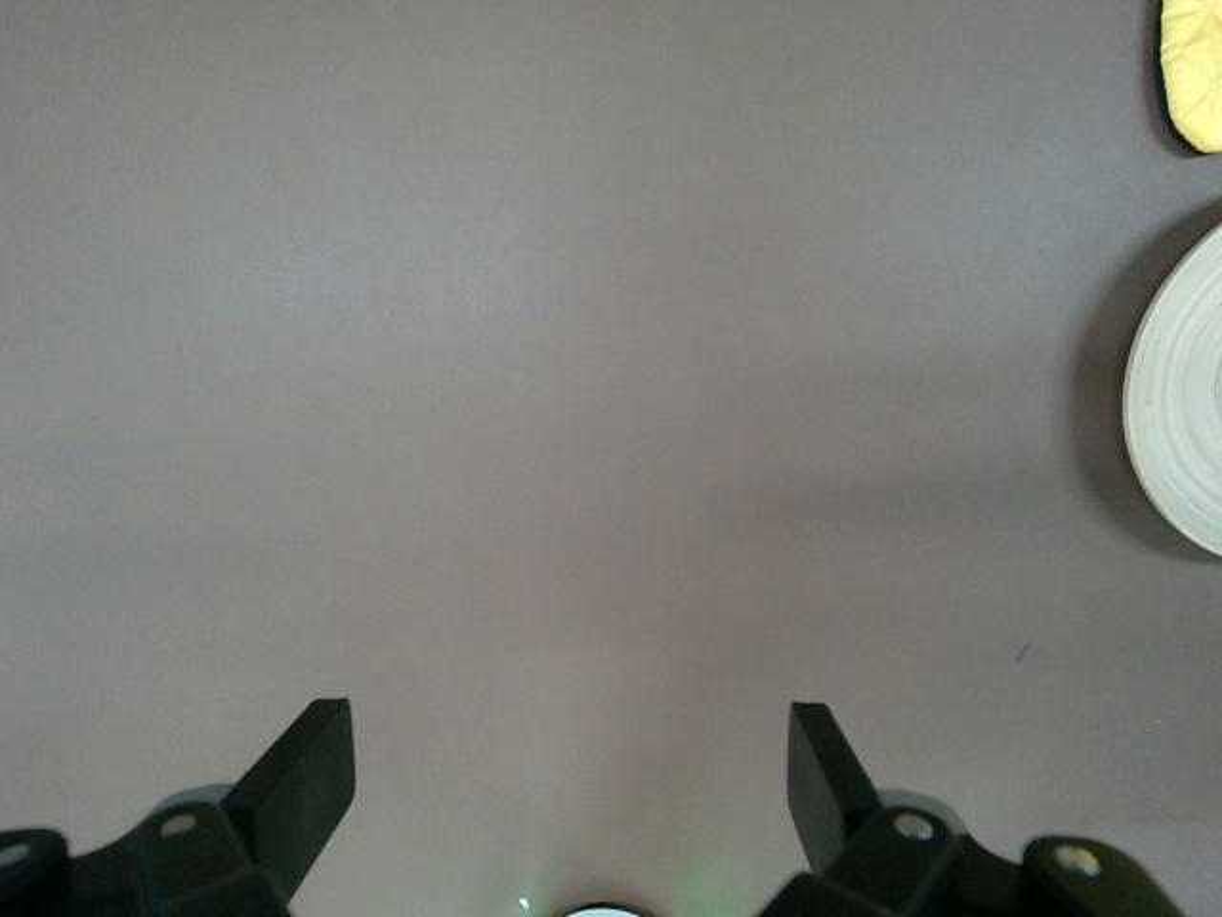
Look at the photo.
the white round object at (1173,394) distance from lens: 23 inches.
